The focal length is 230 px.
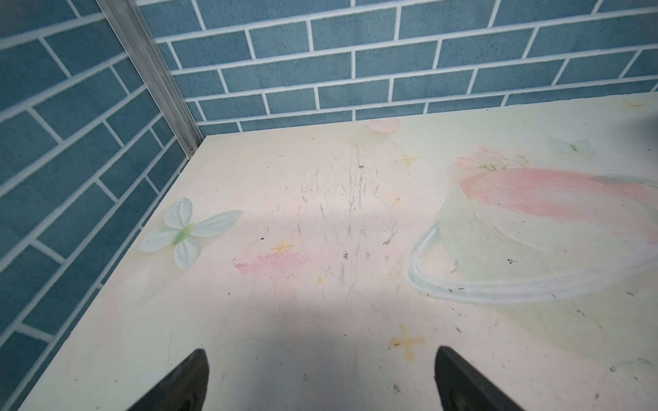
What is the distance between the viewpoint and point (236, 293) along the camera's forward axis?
0.213 meters

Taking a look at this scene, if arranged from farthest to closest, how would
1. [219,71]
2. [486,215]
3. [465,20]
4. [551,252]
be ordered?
[219,71] > [465,20] > [486,215] > [551,252]

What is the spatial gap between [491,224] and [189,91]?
490 mm

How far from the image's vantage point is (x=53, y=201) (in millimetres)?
252

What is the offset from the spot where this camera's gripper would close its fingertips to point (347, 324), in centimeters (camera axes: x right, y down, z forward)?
(2.3, 2.3, 8.8)

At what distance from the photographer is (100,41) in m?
0.310

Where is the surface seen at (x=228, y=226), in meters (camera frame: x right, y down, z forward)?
(-0.107, 0.002, 0.270)

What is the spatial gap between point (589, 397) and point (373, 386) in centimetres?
12.8

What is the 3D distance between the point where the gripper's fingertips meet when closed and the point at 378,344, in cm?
9.3

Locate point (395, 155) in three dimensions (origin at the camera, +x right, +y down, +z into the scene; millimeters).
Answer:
(102, -88, 313)

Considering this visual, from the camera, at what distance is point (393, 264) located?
8.25 inches

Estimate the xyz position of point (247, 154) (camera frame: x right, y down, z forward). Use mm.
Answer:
(-116, -104, 365)

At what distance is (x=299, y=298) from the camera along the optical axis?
0.200 meters

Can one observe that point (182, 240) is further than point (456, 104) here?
No

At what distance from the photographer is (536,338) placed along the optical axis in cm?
16.1

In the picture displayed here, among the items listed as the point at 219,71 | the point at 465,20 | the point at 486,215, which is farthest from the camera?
the point at 219,71

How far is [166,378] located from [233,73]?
0.401 metres

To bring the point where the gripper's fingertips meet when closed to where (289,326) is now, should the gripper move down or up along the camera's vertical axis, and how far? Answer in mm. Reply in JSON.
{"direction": "down", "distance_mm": 26}

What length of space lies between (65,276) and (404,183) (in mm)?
400

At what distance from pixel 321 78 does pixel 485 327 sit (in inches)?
14.89

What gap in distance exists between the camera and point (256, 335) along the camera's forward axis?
7.32 inches

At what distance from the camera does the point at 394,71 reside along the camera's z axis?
1.187ft

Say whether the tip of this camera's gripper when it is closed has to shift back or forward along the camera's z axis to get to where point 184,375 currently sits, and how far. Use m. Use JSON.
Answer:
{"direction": "back", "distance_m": 0.017}

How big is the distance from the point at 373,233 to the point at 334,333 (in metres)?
0.098

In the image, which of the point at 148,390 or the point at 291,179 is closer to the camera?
the point at 148,390

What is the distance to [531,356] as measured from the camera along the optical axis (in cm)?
15.5
